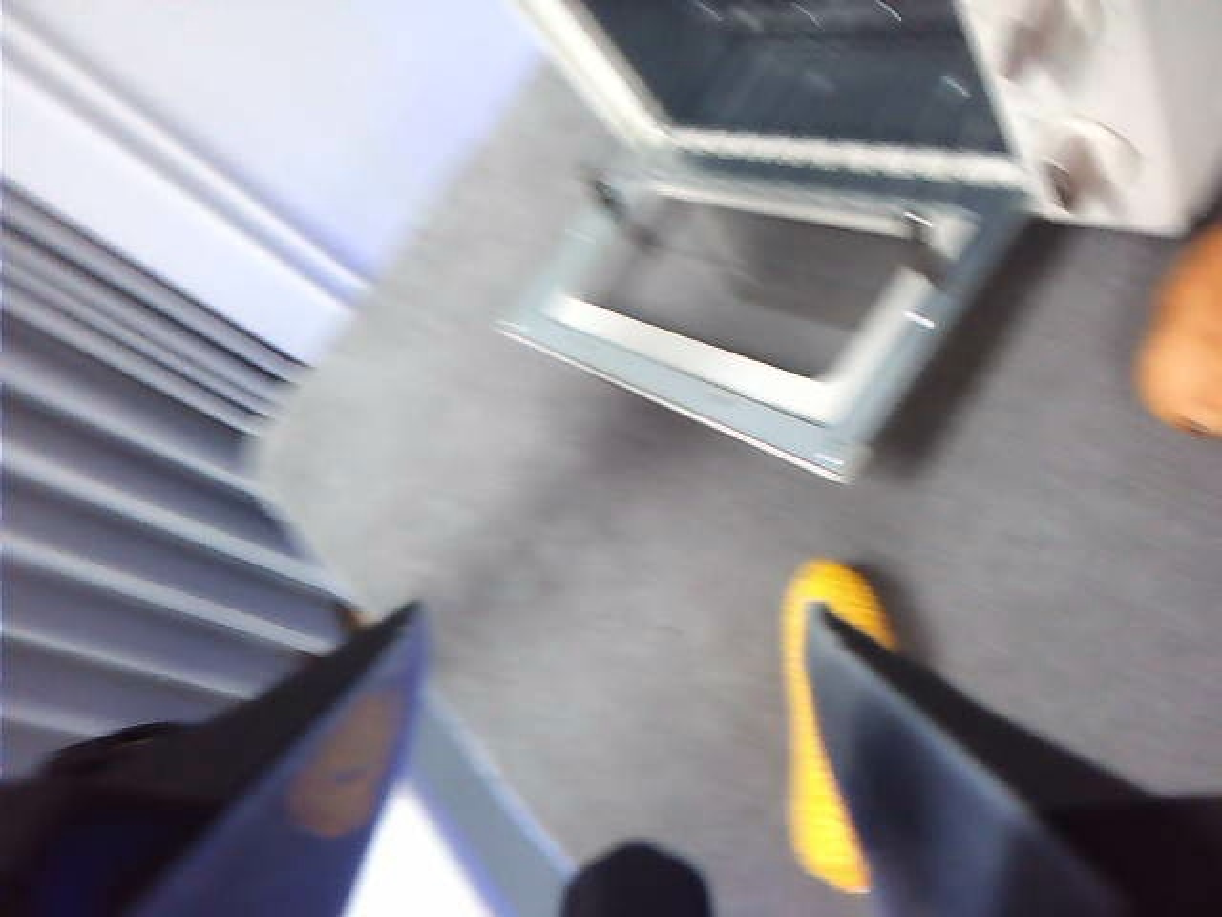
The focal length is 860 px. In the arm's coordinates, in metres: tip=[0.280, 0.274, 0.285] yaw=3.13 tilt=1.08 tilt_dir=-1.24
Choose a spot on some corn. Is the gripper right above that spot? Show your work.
Corn: pixel (808, 772)
Going straight down, the gripper lands at: (1009, 880)
Offset right in the picture ≈ -0.059 m
Offset up in the picture ≈ 0.038 m
Picture right, in the arm's axes = (cos(yaw), sin(yaw)) = (cos(3.13), sin(3.13)) = (-1.000, 0.012)
Picture up, in the arm's axes = (-sin(yaw), cos(yaw)) = (-0.012, -1.000)
Move = offset right × picture right + offset up × picture up = -0.059 × (-1.000, 0.012) + 0.038 × (-0.012, -1.000) = (0.059, -0.039) m
Goal = tip + move = (0.280, 0.274) + (0.059, -0.039) = (0.339, 0.235) m
Length of the move = √(0.059² + (-0.039)²) = 0.071 m
Lined up (within 0.02 m)? 0.071 ≥ 0.02, so no
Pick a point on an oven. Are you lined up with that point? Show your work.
Oven: pixel (1089, 98)
Going straight down, the gripper lands at: (1009, 880)
Offset right in the picture ≈ 0.112 m
Offset up in the picture ≈ 0.234 m
Picture right, in the arm's axes = (cos(yaw), sin(yaw)) = (cos(3.13), sin(3.13)) = (-1.000, 0.012)
Picture up, in the arm's axes = (-sin(yaw), cos(yaw)) = (-0.012, -1.000)
Move = offset right × picture right + offset up × picture up = 0.112 × (-1.000, 0.012) + 0.234 × (-0.012, -1.000) = (-0.115, -0.233) m
Goal = tip + move = (0.280, 0.274) + (-0.115, -0.233) = (0.165, 0.041) m
Length of the move = √((-0.115)² + (-0.233)²) = 0.260 m
Lined up (within 0.02 m)? 0.260 ≥ 0.02, so no
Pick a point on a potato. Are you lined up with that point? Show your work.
Potato: pixel (1188, 352)
Going straight down, the gripper lands at: (1009, 880)
Offset right in the picture ≈ 0.114 m
Offset up in the picture ≈ 0.155 m
Picture right, in the arm's axes = (cos(yaw), sin(yaw)) = (cos(3.13), sin(3.13)) = (-1.000, 0.012)
Picture up, in the arm's axes = (-sin(yaw), cos(yaw)) = (-0.012, -1.000)
Move = offset right × picture right + offset up × picture up = 0.114 × (-1.000, 0.012) + 0.155 × (-0.012, -1.000) = (-0.116, -0.154) m
Goal = tip + move = (0.280, 0.274) + (-0.116, -0.154) = (0.164, 0.120) m
Length of the move = √((-0.116)² + (-0.154)²) = 0.193 m
Lined up (within 0.02 m)? 0.193 ≥ 0.02, so no
